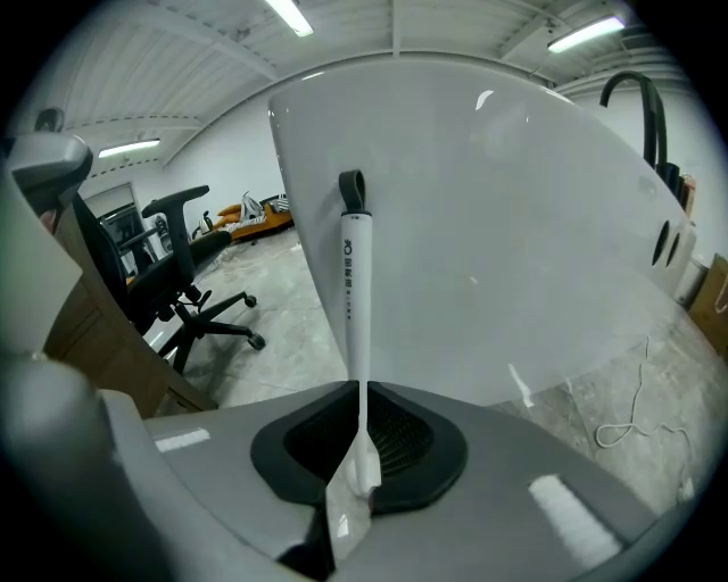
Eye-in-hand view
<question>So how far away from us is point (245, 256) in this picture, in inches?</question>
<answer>73.7 in</answer>
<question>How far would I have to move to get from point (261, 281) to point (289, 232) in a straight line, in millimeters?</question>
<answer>1681 mm</answer>
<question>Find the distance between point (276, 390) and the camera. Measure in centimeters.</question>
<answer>45.6 cm</answer>
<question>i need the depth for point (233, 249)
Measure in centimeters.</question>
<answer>242.2 cm</answer>
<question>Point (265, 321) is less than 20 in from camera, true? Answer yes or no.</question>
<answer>no</answer>
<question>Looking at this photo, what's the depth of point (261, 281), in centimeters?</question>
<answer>114.9 cm</answer>
